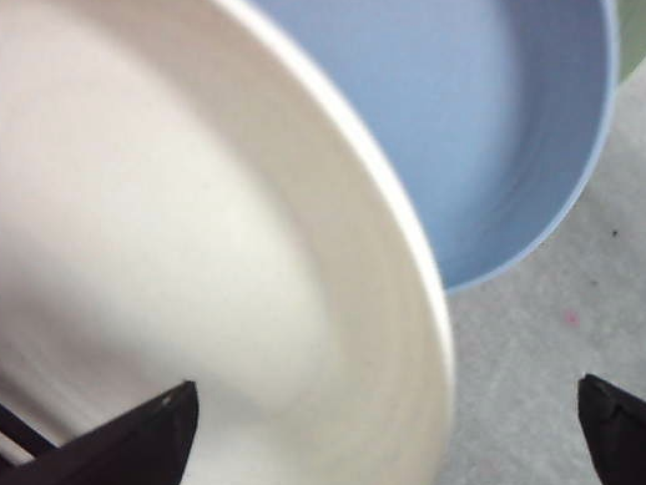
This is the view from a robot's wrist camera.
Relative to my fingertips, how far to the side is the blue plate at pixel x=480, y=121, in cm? 3.6 cm to the right
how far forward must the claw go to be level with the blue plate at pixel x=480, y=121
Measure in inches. 4.6 in
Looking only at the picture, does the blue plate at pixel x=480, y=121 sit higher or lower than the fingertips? higher
